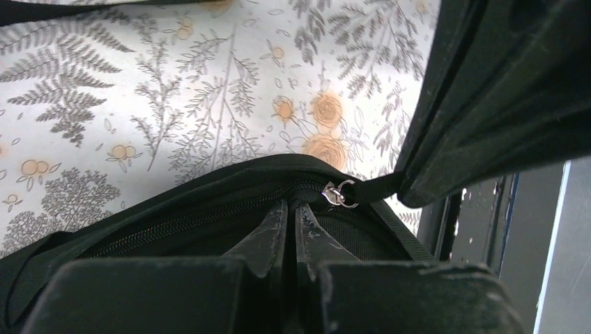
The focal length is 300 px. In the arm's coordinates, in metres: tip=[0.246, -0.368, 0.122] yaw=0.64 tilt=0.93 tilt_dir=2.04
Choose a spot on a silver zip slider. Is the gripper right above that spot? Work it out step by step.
Silver zip slider: at (337, 195)
Where the gripper would land: (265, 196)
Gap right in the picture ≈ 0.018 m
Gap up in the picture ≈ 0.007 m
Picture right, in the arm's axes = (cos(yaw), sin(yaw)) = (cos(0.64), sin(0.64)) = (0.802, 0.597)
Picture up, in the arm's axes = (-sin(yaw), cos(yaw)) = (-0.597, 0.802)
Move = gap right * picture right + gap up * picture up = 0.018 * (0.802, 0.597) + 0.007 * (-0.597, 0.802) = (0.010, 0.016) m
New position = tip + move = (0.246, -0.368) + (0.010, 0.016) = (0.256, -0.352) m
Length of the move = sqrt(0.010^2 + 0.016^2) = 0.019 m
Lined up (within 0.02 m)? 0.019 < 0.02, so yes
